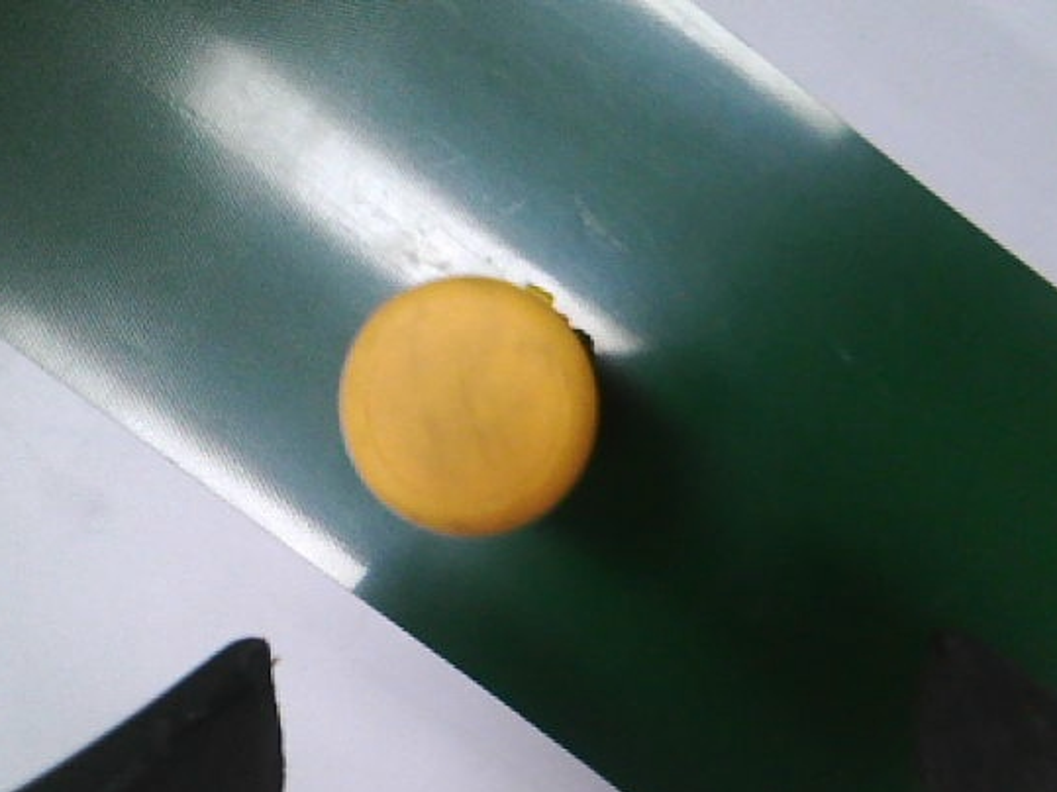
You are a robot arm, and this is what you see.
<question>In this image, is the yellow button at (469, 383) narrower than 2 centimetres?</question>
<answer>No</answer>
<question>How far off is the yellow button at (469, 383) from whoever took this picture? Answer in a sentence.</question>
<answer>From where the picture was taken, the yellow button at (469, 383) is about 5.2 inches away.</answer>
